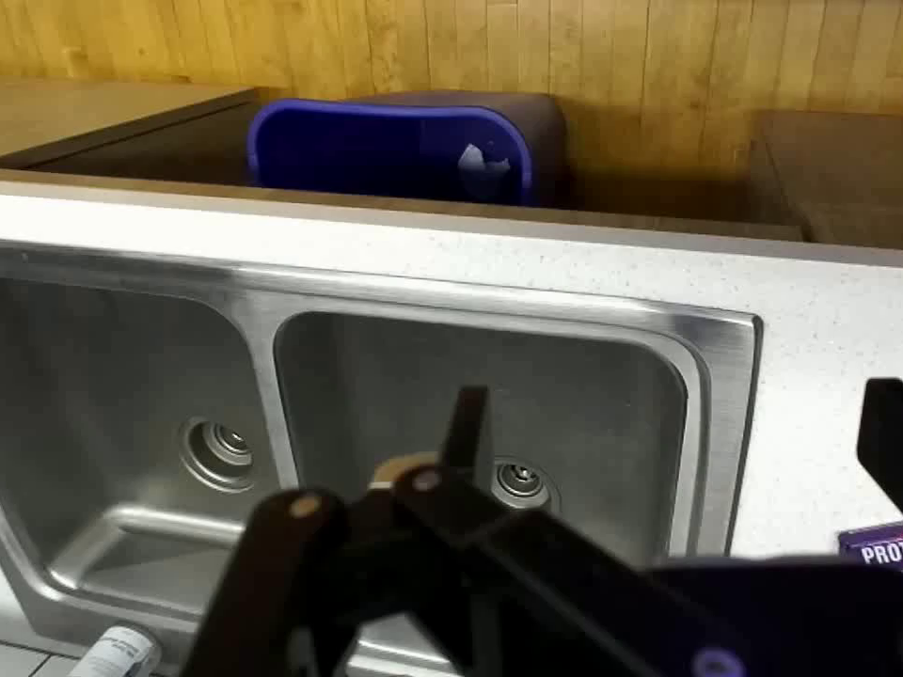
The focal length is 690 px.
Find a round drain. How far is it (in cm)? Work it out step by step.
Location: (215, 452)
Endpoints: (182, 450), (252, 461)
Apparent size = √((252 - 182)² + (461 - 450)²) = 71 px
Physical size ≈ 8.5 cm
Depth = focal length · physical size / apparent size = 690 · 8.5 / 71 = 82.6 cm
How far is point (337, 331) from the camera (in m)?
0.693
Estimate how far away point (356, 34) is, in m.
1.294
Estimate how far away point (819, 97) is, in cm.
118.1
